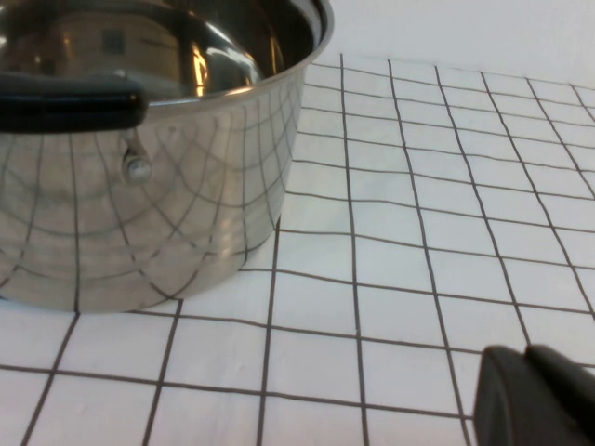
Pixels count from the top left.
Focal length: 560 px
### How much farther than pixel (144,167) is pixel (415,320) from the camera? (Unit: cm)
8.8 cm

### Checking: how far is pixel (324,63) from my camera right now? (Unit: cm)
54.4 cm

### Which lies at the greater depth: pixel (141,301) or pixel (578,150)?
pixel (578,150)

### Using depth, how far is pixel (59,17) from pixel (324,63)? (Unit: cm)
25.8 cm

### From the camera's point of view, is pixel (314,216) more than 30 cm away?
yes

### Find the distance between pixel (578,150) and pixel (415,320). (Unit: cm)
27.3 cm

